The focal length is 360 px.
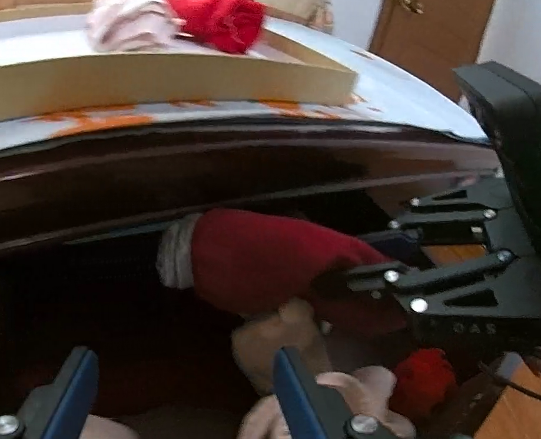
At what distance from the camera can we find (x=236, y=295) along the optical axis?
0.19 m

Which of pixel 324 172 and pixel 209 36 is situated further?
pixel 209 36

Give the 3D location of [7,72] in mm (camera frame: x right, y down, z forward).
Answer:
(-108, -70, 117)

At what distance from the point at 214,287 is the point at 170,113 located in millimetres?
94

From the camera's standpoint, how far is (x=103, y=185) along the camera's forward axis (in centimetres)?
14.4

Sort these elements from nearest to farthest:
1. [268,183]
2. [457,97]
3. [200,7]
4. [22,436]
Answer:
[22,436], [268,183], [200,7], [457,97]

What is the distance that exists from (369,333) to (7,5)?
0.68m

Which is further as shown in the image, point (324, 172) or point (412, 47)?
point (412, 47)

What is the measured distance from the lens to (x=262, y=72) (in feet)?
0.67

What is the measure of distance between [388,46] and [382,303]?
1.12 m

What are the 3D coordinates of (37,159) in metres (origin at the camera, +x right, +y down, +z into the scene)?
(-0.089, -0.026, 0.119)

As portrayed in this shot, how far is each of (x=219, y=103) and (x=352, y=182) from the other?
129 mm

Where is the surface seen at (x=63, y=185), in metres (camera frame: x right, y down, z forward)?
(-0.084, -0.016, 0.131)

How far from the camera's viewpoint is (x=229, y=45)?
29.9cm

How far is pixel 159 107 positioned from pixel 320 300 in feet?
0.42

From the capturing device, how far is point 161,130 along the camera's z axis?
0.15 meters

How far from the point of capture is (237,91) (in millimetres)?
203

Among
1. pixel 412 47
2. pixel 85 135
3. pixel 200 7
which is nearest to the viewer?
pixel 85 135

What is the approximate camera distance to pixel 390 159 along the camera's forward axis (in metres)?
0.28

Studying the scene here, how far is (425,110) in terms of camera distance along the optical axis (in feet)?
1.22

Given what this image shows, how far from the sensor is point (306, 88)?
0.765 feet

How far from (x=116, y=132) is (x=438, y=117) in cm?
35.4

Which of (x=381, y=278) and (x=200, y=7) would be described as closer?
(x=381, y=278)
